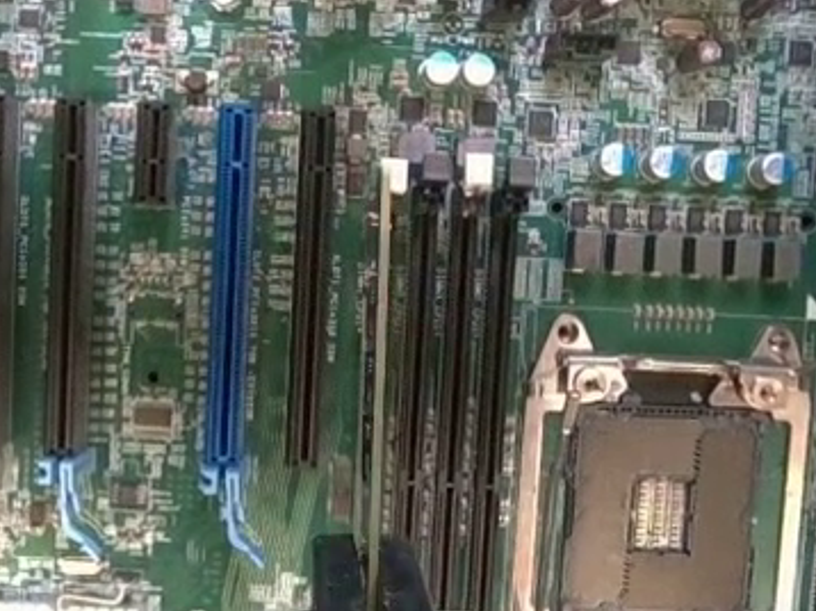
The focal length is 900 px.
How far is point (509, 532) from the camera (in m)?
0.236
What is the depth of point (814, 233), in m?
0.232
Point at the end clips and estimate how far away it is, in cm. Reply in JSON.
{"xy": [431, 169], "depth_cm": 21.1}
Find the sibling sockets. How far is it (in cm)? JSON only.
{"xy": [500, 409], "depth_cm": 22.9}
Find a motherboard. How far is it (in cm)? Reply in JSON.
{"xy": [133, 377], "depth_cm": 23.3}
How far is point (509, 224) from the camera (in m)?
0.224
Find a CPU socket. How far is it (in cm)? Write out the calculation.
Pixel: (659, 514)
Edges: (520, 482), (803, 497)
Apparent span = √((803 - 520)² + (497 - 482)²) = 283 px
Physical span ≈ 7.6 cm
Depth = focal length × physical span / apparent span = 900 × 7.6 / 283 = 24.2 cm
